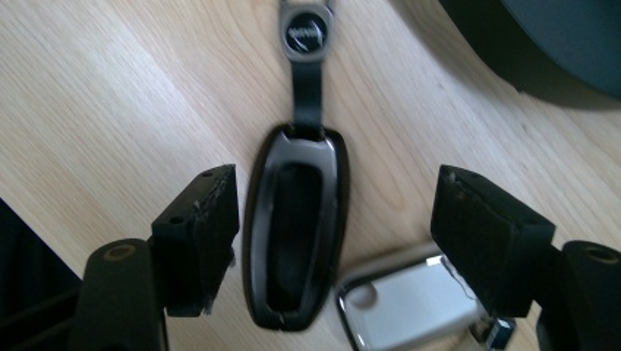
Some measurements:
> Of the surface at [482, 250] and the black car key fob at pixel [296, 234], which sits deeper in the scene?
the black car key fob at pixel [296, 234]
> Of the round metal emblem at pixel [306, 34] and the surface at [544, 297], which sits deeper in the scene?
the round metal emblem at pixel [306, 34]
> If you measured straight from the round metal emblem at pixel [306, 34] to the black car key fob at pixel [296, 234] with a ruler, what would you get?
around 0.075 m
> Less than 0.08 m between the lens and the surface at [179, 27]? Reply YES or NO.
NO
